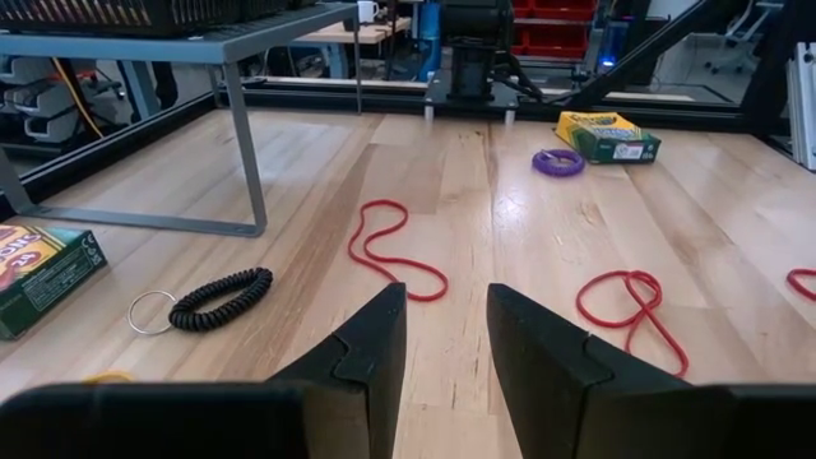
jaw tips to the box at (x=604, y=138) forward along the tool axis: 0.340 m
claw tip to the black coil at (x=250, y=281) distance: 0.189 m
the box at (x=604, y=138) L-R distance from jaws: 0.190 m right
